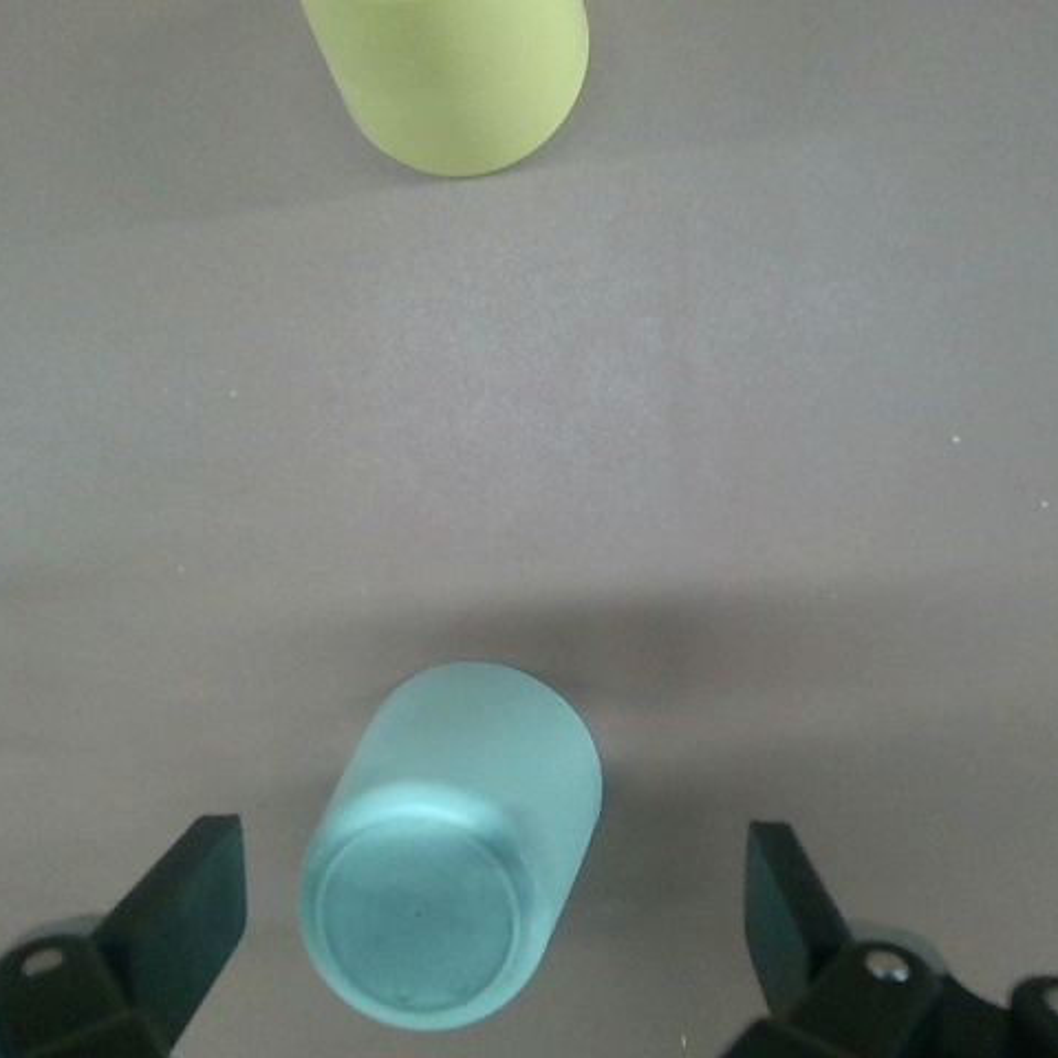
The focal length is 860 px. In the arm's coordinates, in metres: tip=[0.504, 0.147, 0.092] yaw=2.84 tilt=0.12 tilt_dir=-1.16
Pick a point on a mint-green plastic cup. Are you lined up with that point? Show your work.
Mint-green plastic cup: at (452, 836)
Where the gripper would land: (511, 824)
Gap right in the image: about -0.011 m
Gap up in the image: about 0.000 m
Image right, in the arm's axes = (cos(yaw), sin(yaw)) = (cos(2.84), sin(2.84)) = (-0.955, 0.297)
Image up, in the arm's axes = (-sin(yaw), cos(yaw)) = (-0.297, -0.955)
Move = gap right * image right + gap up * image up = -0.011 * (-0.955, 0.297) + 0.000 * (-0.297, -0.955) = (0.011, -0.003) m
Target = tip + move = (0.504, 0.147) + (0.011, -0.003) = (0.515, 0.144) m
Distance to move = sqrt(0.011^2 + (-0.003)^2) = 0.011 m
Lined up (within 0.02 m)? 0.011 < 0.02, so yes
